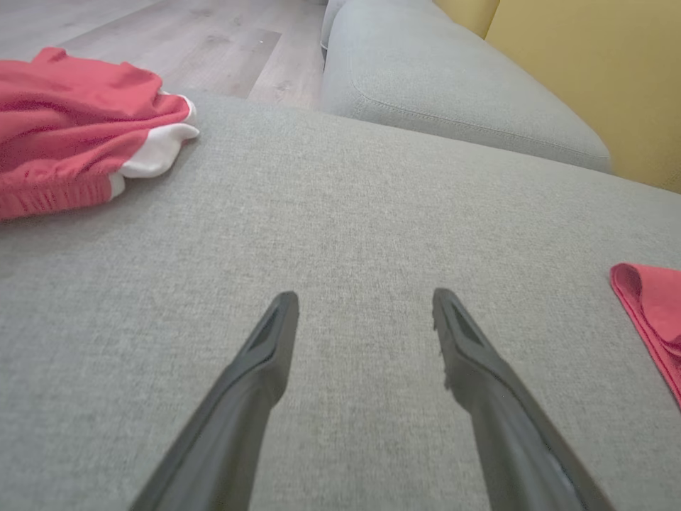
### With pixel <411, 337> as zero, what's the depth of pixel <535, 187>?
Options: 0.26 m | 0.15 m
0.15 m

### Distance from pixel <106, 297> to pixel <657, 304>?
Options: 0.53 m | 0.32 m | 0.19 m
0.32 m

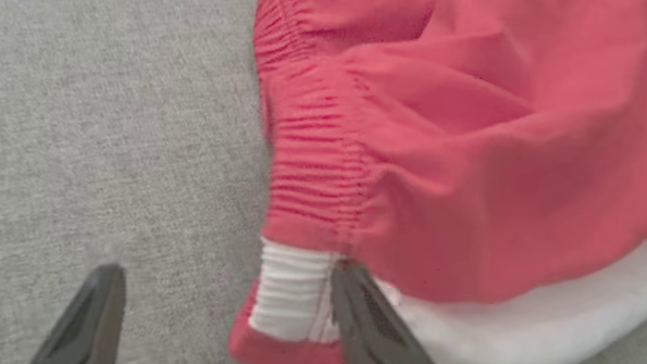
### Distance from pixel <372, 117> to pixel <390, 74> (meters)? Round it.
0.02 m

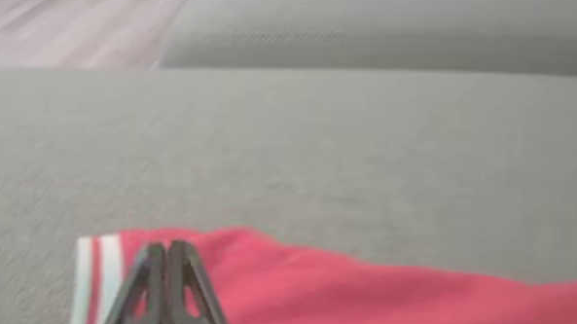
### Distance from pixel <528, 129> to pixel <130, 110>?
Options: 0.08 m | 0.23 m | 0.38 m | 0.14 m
0.23 m

